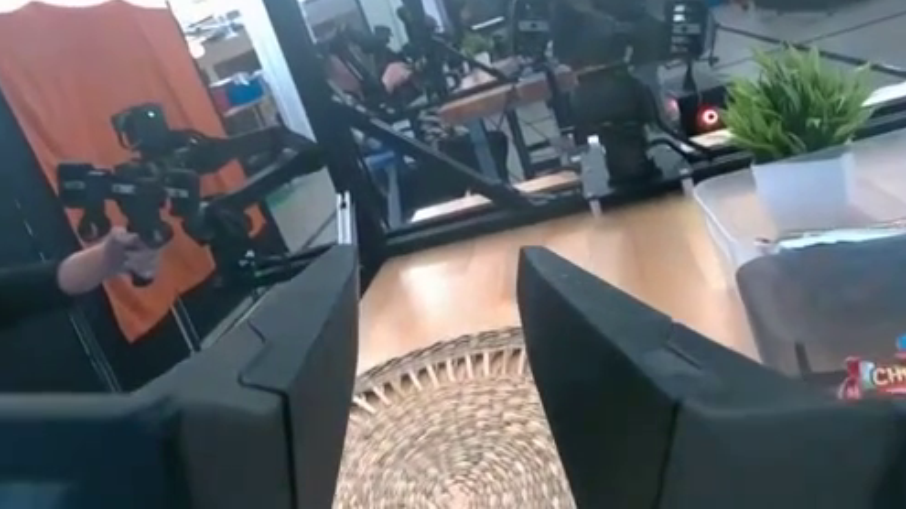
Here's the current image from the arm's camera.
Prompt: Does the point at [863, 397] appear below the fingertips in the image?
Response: Yes.

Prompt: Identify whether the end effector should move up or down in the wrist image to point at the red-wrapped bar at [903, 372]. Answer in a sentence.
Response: It has to go down to point at the red-wrapped bar at [903, 372].

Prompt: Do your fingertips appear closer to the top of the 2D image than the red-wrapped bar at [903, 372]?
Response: Yes.

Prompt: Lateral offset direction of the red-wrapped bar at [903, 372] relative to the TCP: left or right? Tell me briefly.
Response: Right, I think.

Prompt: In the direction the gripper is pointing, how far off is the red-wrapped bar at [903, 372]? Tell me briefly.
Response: Around 5.6 in forward.

